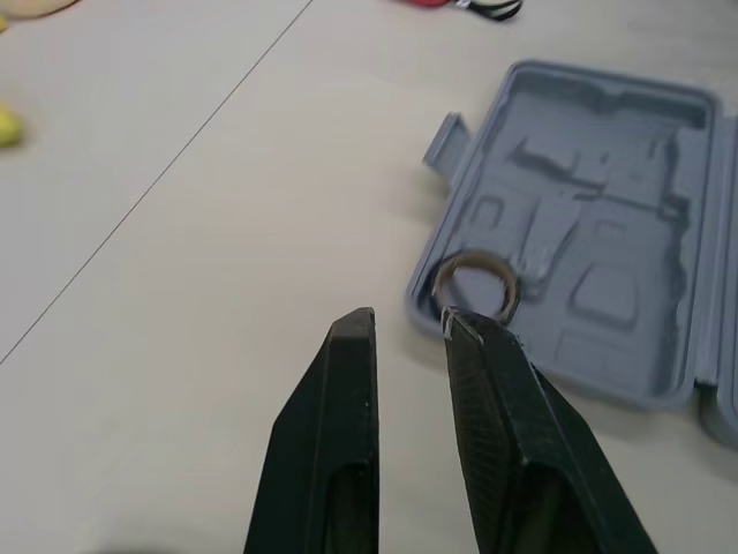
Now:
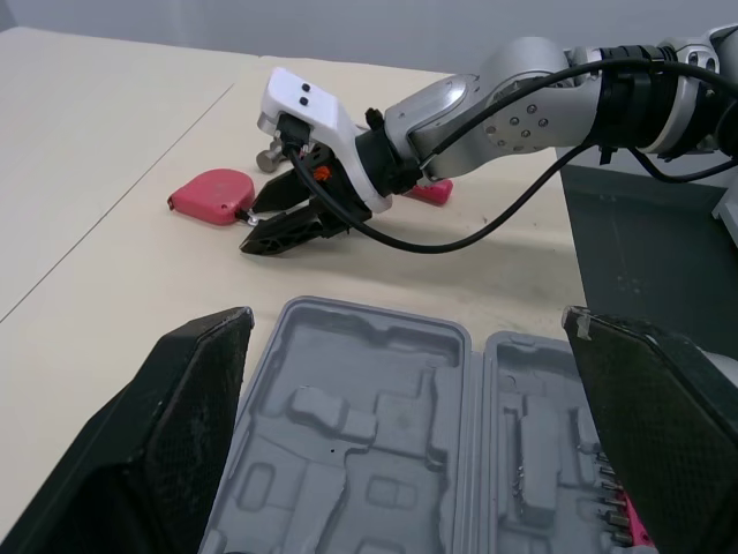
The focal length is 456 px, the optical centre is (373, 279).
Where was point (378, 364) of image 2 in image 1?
[604, 130]
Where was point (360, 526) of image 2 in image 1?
[589, 255]
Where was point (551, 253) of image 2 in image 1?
out of view
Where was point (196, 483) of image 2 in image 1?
on the gripper
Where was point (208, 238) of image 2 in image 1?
[414, 20]
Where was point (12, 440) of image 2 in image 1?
[268, 167]
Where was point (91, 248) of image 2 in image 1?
[306, 28]
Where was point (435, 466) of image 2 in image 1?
[670, 216]
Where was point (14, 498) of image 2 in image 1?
[279, 205]
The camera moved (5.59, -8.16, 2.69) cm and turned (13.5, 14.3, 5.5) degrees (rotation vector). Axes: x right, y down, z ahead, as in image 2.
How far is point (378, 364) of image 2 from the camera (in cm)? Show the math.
Match in image 1: (604, 130)
Lens distortion: small
Without the rotation = (604, 130) rotated by (-13.5, -14.3, -5.5) degrees = (459, 236)
Parallax in y = 236 - 364 = -128 px
Pixels from centre = 236 - 279 = -43 px
Depth = (focal length * move down - pixels from centre * move ahead) / parallax = (456 * (-8.16) - (-43) * 2.69) / (-128) = (-3720.96 - (-115.67)) / (-128) = -3605.29 / (-128) = 28.2 cm
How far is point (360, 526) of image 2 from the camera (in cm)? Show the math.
Match in image 1: (589, 255)
Lens distortion: small
Without the rotation = (589, 255) rotated by (-13.5, -14.3, -5.5) degrees = (465, 347)
Parallax in y = 347 - 526 = -179 px
Pixels from centre = 347 - 279 = 68 px
Depth = (focal length * move down - pixels from centre * move ahead) / parallax = (456 * (-8.16) - 68 * 2.69) / (-179) = (-3720.96 - 182.92) / (-179) = -3903.88 / (-179) = 21.8 cm
